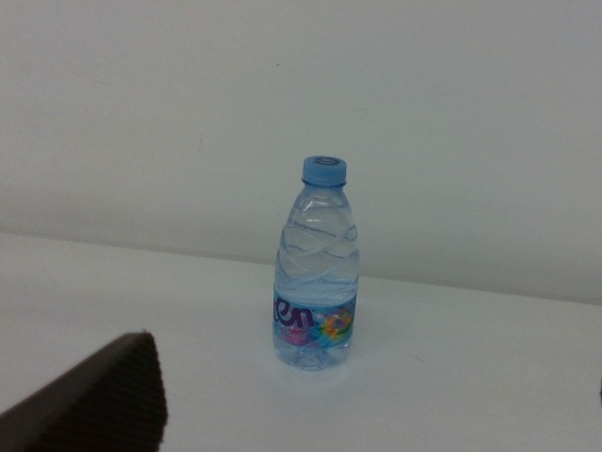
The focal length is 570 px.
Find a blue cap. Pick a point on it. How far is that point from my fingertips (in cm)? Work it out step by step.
Where the fingertips would meet: pixel (389, 381), depth ≈ 11.9 cm
Blue cap: pixel (322, 168), depth ≈ 39.5 cm
Forward = object depth - fingertip depth = 39.5 - 11.9 = 27.6 cm
Right of the fingertips ≈ -2.9 cm
Down from the fingertips ≈ -7.4 cm
Distance = √(forward² + right² + down²) = √(27.6² + (-2.9)² + (-7.4)²) = 28.7 cm
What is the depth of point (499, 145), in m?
0.604
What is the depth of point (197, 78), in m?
0.599
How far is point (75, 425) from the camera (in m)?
0.090
